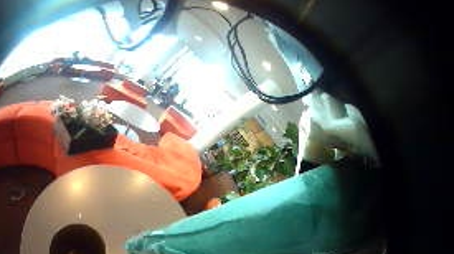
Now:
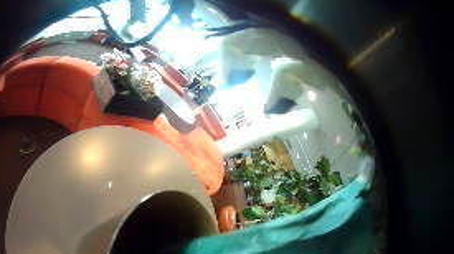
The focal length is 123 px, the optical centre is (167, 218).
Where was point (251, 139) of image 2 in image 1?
[221, 128]
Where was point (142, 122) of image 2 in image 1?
[105, 152]
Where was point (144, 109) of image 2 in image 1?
[103, 140]
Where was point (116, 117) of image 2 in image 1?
[80, 156]
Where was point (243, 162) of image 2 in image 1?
[220, 152]
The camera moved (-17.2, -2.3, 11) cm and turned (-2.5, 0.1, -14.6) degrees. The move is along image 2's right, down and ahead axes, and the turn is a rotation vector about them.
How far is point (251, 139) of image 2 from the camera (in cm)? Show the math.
Same point in image 1: (221, 128)
Lens distortion: too large to triangulate
Estimated depth ≈ 229.0 cm
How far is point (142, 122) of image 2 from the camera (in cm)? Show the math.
Same point in image 1: (105, 152)
Lens distortion: too large to triangulate
Estimated depth ≈ 63.3 cm
